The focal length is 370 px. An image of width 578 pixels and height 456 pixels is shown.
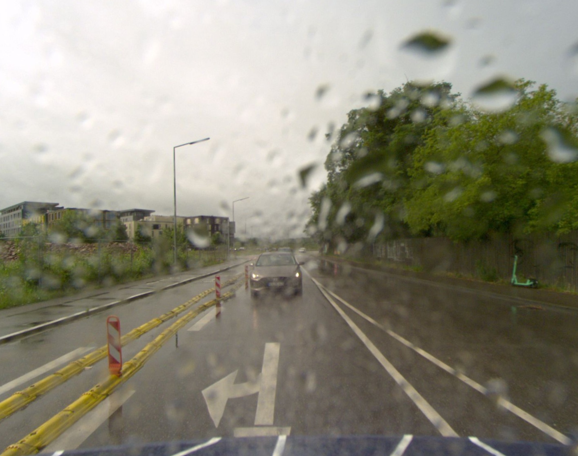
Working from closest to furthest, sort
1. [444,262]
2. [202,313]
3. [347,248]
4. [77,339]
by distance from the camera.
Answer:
[77,339] < [202,313] < [444,262] < [347,248]

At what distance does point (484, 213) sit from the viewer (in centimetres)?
1583

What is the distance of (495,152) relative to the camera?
15.0m

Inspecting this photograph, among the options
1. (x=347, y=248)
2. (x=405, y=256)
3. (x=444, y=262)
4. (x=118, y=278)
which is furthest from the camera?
(x=347, y=248)

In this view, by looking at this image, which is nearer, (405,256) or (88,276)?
(88,276)

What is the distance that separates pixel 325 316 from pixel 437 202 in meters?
10.6

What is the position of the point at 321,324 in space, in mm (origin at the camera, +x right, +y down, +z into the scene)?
(687, 2082, 7888)

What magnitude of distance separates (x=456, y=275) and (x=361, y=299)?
30.7 feet

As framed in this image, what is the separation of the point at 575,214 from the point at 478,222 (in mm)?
3432

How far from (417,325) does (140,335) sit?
18.7 feet

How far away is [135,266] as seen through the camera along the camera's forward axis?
1919 centimetres

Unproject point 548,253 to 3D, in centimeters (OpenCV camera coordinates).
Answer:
(910, 92, 1320)

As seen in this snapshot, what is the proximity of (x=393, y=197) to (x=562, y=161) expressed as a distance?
9019 mm

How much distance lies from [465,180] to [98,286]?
613 inches

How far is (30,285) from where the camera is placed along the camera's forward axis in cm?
1162

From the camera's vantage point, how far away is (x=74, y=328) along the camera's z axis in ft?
27.0

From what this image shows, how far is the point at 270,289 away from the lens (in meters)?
11.9

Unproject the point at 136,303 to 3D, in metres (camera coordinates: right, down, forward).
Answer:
(-4.95, 2.47, 11.83)

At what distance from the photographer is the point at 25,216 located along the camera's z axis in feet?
40.2

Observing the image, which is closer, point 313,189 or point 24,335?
point 24,335

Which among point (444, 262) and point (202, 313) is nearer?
point (202, 313)

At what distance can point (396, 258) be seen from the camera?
27.1 meters

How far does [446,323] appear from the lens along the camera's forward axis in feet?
27.0
